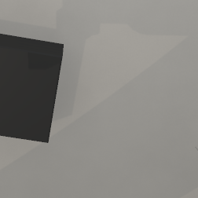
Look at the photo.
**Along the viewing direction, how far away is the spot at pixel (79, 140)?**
25.8 cm

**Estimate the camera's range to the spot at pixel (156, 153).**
26.5 cm

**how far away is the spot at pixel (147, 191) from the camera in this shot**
27.6 cm

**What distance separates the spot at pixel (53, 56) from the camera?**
20.6 cm

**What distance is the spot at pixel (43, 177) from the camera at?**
26.6 cm

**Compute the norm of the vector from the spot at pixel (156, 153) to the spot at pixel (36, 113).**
9.3 cm

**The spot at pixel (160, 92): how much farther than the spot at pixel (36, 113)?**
3.3 cm

